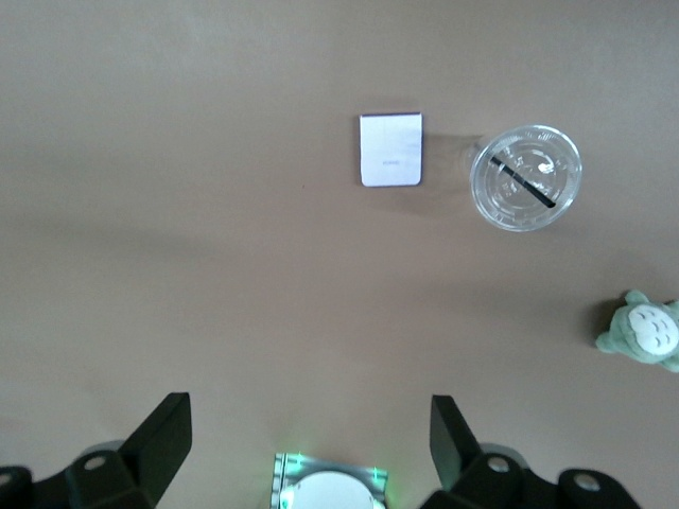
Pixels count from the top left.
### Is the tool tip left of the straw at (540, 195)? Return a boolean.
True

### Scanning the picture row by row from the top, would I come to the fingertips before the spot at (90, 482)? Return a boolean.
True

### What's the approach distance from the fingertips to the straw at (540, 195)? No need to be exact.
192 mm

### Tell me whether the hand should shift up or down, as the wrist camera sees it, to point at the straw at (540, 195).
Up

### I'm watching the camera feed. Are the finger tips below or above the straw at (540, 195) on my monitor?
Below

